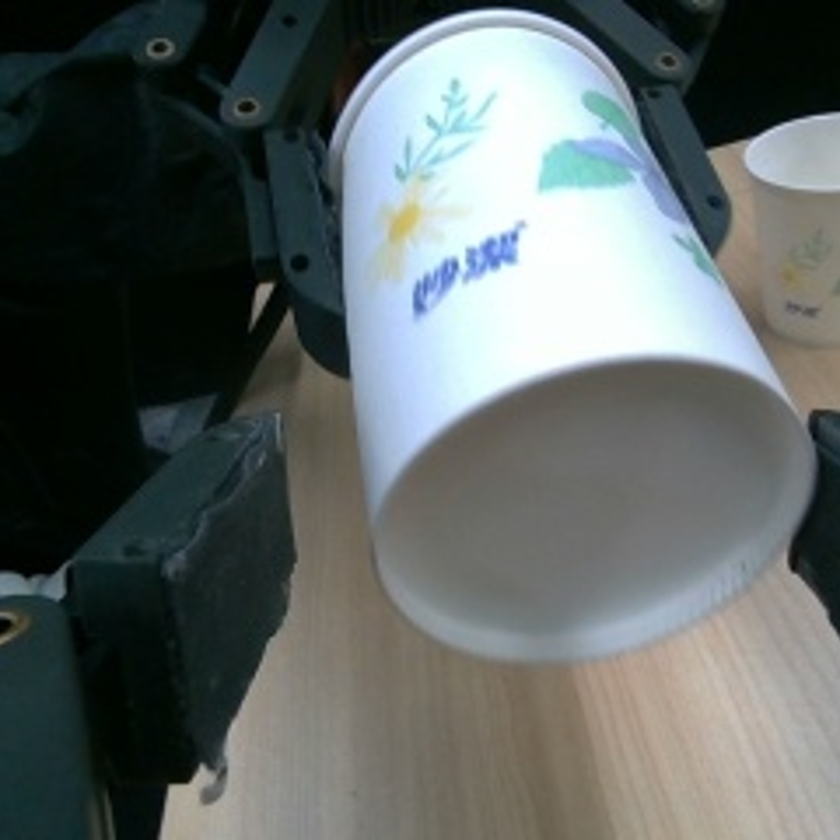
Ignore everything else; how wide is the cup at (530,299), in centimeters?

About 4.6 centimetres

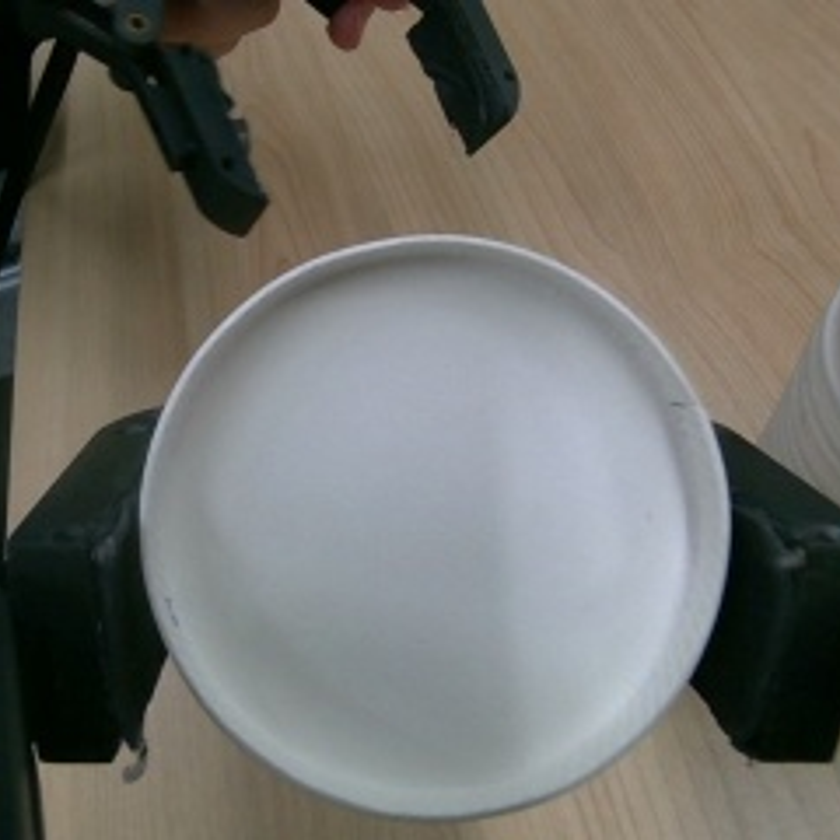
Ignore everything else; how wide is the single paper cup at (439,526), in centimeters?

About 5.5 centimetres

